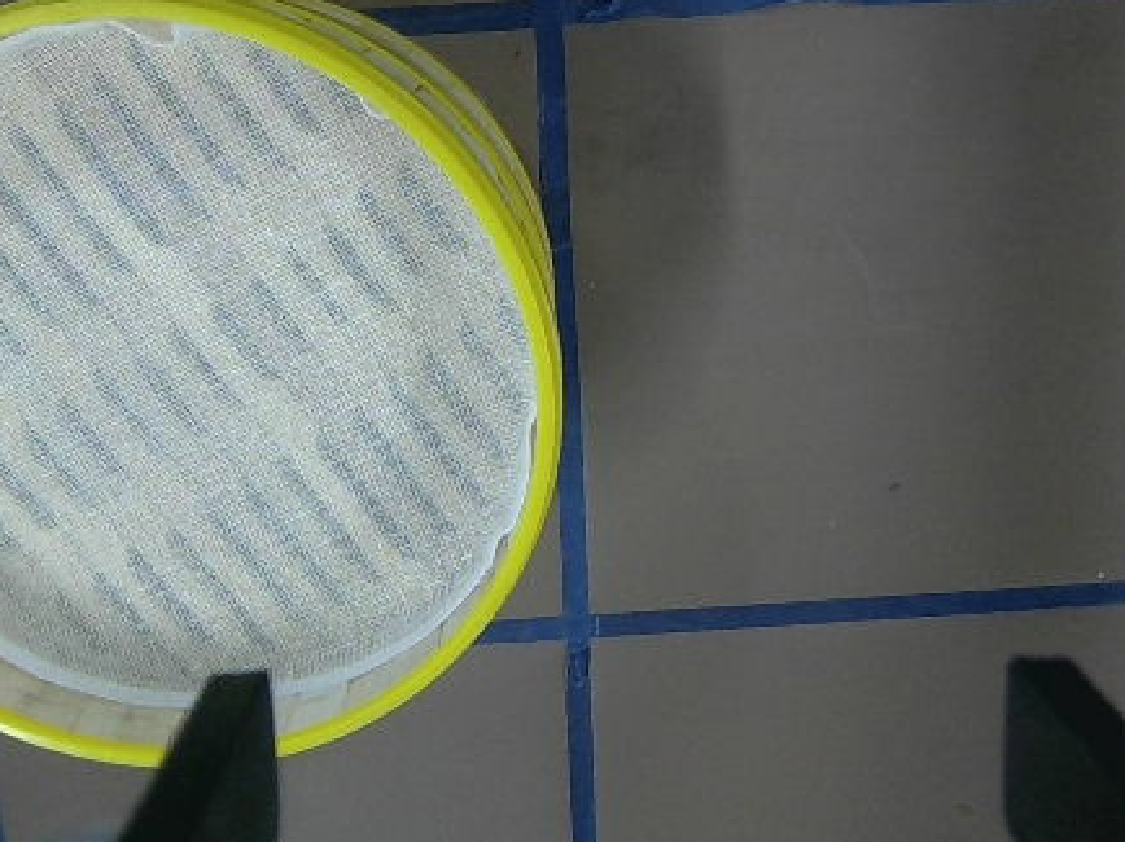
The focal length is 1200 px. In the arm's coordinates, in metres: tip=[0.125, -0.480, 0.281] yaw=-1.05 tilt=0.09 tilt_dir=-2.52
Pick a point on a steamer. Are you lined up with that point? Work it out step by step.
Steamer: at (151, 389)
Spot straight below the gripper: (569, 275)
Error right in the picture ≈ -0.130 m
Error up in the picture ≈ -0.018 m
Picture right, in the arm's axes = (cos(yaw), sin(yaw)) = (cos(-1.05), sin(-1.05)) = (0.498, -0.867)
Picture up, in the arm's axes = (-sin(yaw), cos(yaw)) = (0.867, 0.498)
Move = error right × picture right + error up × picture up = -0.130 × (0.498, -0.867) + (-0.018) × (0.867, 0.498) = (-0.080, 0.104) m
Goal = tip + move = (0.125, -0.480) + (-0.080, 0.104) = (0.045, -0.376) m
Distance to move = √((-0.080)² + 0.104²) = 0.131 m
Lined up (within 0.02 m)? 0.131 ≥ 0.02, so no
